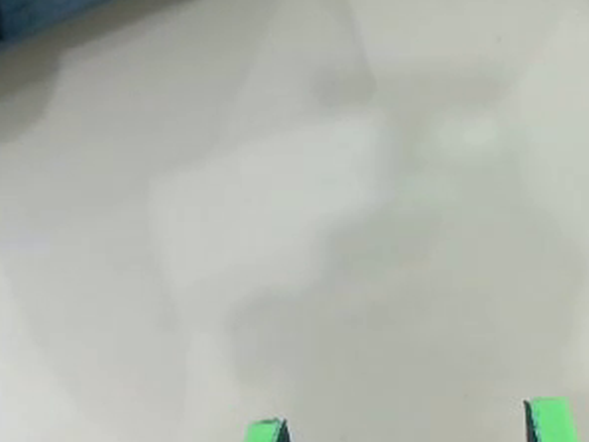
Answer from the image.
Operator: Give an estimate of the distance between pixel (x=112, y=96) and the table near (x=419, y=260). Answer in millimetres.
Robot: 155
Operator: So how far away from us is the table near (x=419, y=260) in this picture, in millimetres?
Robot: 304
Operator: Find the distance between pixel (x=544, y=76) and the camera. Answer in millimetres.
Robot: 289
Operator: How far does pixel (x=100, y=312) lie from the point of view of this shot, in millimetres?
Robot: 325
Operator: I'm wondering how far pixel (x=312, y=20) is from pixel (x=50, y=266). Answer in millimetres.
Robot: 163
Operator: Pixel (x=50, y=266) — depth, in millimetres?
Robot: 326
